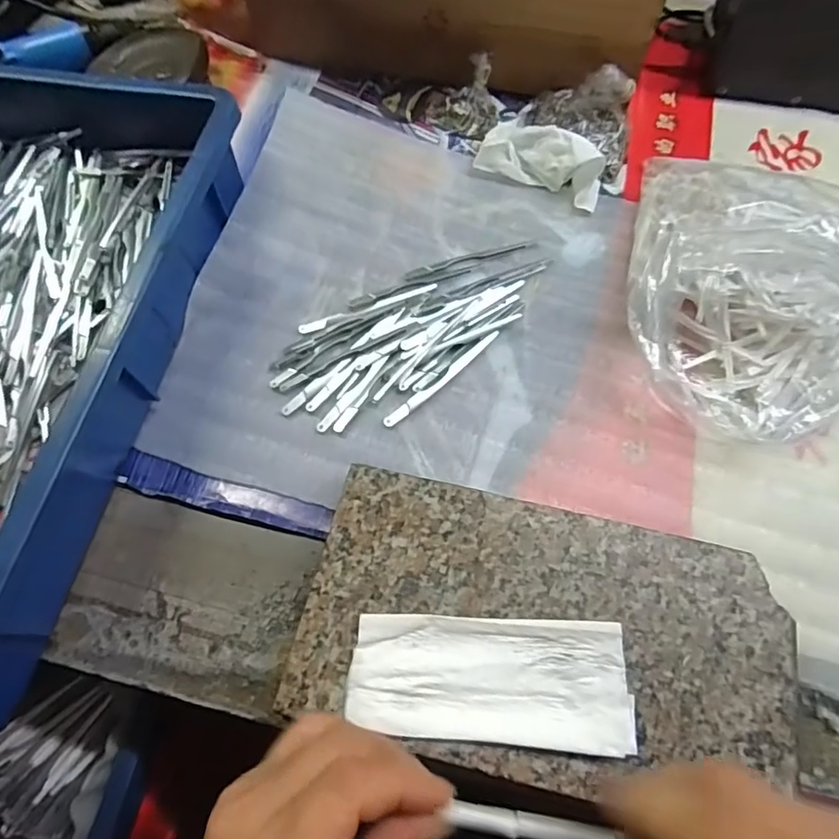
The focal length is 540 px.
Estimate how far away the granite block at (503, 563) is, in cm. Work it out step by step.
Opposite edges: (308, 592), (797, 708)
Actual size ≈ 26.7 cm
Size in pixels = √((797 - 308)² + (708 - 592)²) = 503 px
Depth = focal length · actual size / size in pixels = 540 · 26.7 / 503 = 28.7 cm
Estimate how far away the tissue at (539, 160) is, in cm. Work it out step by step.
Opposite edges: (484, 138), (600, 183)
Actual size ≈ 9.6 cm
Size in pixels = √((600 - 484)² + (183 - 138)²) = 124 px
Depth = focal length · actual size / size in pixels = 540 · 9.6 / 124 = 41.8 cm
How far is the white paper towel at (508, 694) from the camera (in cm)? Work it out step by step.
Opposite edges: (346, 678), (635, 700)
Actual size ≈ 14.0 cm
Size in pixels = √((635 - 346)² + (700 - 678)²) = 290 px
Depth = focal length · actual size / size in pixels = 540 · 14.0 / 290 = 26.1 cm
